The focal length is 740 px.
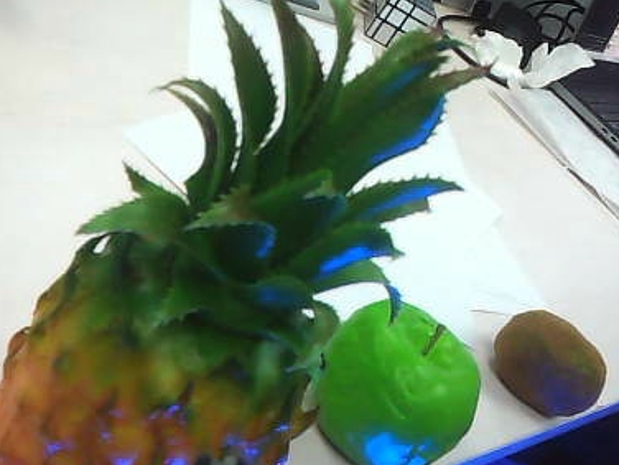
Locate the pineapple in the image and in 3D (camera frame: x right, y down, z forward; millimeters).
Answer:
(139, 432), at (-48, 56, 214)

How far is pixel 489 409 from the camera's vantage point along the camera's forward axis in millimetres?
470

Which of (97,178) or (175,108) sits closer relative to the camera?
(97,178)

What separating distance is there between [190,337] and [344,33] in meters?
0.094

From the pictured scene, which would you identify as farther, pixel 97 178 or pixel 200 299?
pixel 97 178

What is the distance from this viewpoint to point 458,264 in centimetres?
56.9

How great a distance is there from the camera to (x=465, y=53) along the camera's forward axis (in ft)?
3.102

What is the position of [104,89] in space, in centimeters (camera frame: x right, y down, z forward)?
(-13.6, -9.4, 48.7)

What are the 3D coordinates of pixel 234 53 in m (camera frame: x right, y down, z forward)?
(-0.019, -0.046, 0.190)

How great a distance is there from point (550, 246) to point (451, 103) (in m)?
0.205

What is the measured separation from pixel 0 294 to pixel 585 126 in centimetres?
82.1

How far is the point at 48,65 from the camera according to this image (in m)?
0.474

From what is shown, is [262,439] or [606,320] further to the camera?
[606,320]

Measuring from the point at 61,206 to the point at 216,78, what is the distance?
8.55 inches

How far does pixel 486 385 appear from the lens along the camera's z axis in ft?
1.592

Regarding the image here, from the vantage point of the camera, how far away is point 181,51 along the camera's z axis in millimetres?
576

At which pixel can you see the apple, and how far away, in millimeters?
(400, 389), 343 millimeters

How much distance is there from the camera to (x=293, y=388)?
0.231 m

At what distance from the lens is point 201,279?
0.206 m
